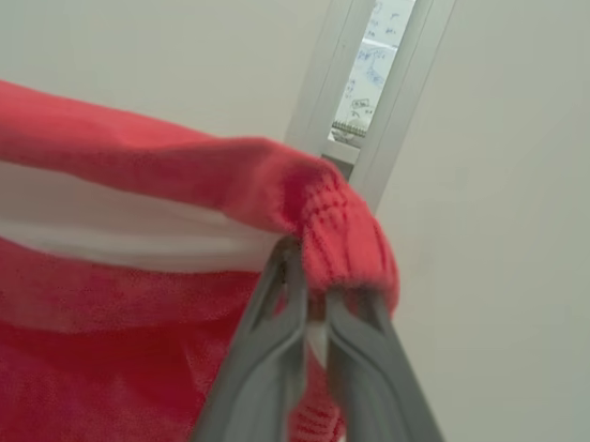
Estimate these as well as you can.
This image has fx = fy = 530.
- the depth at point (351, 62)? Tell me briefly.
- The depth is 19.4 inches.
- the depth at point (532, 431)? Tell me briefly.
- The depth is 18.0 inches.
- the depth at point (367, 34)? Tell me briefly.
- The depth is 19.2 inches.
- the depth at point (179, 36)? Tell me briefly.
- The depth is 20.7 inches.
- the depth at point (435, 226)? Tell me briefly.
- The depth is 18.6 inches.
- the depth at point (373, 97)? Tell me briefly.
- The depth is 19.2 inches.
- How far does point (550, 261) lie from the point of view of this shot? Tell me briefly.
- The camera is 17.8 inches from point (550, 261).
